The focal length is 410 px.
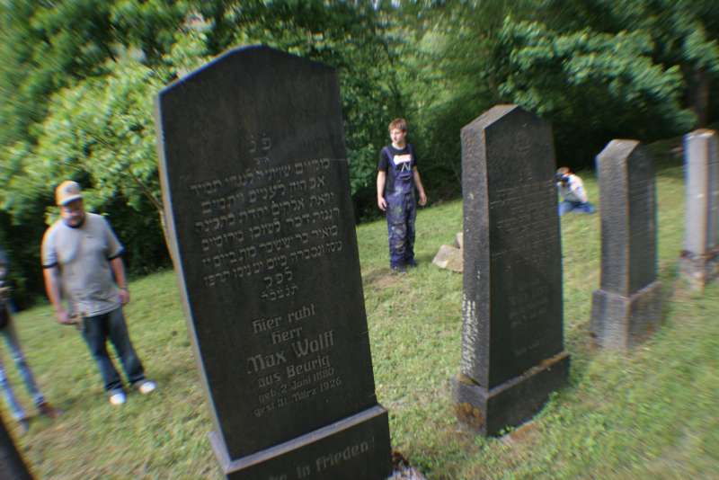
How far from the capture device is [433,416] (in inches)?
128

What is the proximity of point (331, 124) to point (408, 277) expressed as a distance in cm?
429

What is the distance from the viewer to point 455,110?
13609mm

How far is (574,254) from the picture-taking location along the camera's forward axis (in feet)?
20.6

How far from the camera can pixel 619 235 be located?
3617 mm

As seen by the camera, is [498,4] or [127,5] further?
[498,4]

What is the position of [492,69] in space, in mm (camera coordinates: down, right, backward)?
(-5131, 4021, -12383)

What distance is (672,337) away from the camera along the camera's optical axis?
150 inches

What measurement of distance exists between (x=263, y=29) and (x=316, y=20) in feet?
6.05

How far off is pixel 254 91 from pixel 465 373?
2488mm

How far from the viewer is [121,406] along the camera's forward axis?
3.92 meters

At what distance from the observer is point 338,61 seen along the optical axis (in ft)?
38.7

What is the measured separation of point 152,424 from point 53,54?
9069 millimetres

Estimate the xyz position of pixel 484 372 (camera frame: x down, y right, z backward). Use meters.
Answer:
(0.95, 0.90, -2.95)

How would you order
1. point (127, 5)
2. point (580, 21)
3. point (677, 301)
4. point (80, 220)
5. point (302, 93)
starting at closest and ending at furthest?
point (302, 93) < point (80, 220) < point (677, 301) < point (127, 5) < point (580, 21)

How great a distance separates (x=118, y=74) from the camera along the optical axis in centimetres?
684

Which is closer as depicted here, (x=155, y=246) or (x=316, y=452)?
(x=316, y=452)

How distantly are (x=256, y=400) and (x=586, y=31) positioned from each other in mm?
11473

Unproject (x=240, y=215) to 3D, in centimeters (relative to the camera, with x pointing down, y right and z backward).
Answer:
(-12, -59, -203)

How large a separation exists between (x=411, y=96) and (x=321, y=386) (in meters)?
12.8

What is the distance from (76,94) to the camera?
7027 millimetres

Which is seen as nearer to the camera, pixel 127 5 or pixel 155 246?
pixel 127 5

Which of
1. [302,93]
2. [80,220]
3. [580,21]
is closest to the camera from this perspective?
[302,93]
